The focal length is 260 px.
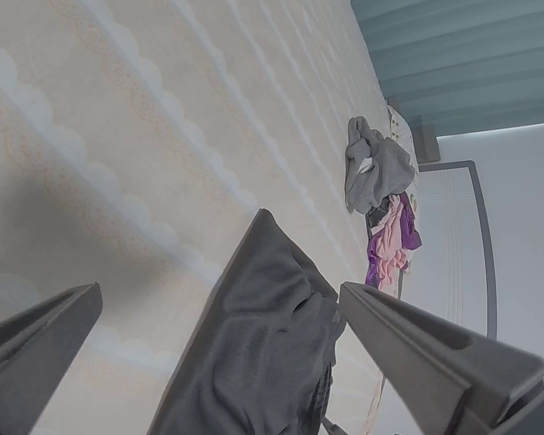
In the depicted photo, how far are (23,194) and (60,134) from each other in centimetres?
3.8

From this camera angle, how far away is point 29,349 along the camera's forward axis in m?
0.047

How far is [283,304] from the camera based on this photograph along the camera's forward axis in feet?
0.904

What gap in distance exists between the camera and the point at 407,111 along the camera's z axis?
1.628m

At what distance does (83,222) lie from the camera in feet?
0.401

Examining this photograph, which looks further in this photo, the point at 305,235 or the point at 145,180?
the point at 305,235

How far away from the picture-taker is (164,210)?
0.556 feet

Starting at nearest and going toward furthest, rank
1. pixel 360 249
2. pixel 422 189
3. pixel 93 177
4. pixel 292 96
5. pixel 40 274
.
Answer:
pixel 40 274, pixel 93 177, pixel 292 96, pixel 360 249, pixel 422 189

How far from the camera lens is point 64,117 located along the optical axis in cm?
10.6

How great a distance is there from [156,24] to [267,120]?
0.156m

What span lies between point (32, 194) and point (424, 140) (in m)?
1.980

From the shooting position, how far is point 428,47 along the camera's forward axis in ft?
3.997

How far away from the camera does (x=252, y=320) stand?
235 mm

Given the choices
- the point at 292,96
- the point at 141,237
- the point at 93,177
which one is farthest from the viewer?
the point at 292,96

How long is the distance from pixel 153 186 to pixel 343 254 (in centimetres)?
41.8

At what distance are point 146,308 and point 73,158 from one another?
105 mm

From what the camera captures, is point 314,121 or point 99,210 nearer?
point 99,210

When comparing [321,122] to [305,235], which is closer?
[305,235]

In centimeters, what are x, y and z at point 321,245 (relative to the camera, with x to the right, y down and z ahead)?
(7.4, 4.2, 40.6)

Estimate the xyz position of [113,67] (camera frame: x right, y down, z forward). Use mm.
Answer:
(-98, -92, 126)

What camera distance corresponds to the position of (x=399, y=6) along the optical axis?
3.545ft

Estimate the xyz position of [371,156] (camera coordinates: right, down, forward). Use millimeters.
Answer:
(219, -127, 558)

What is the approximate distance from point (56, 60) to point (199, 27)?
0.135m
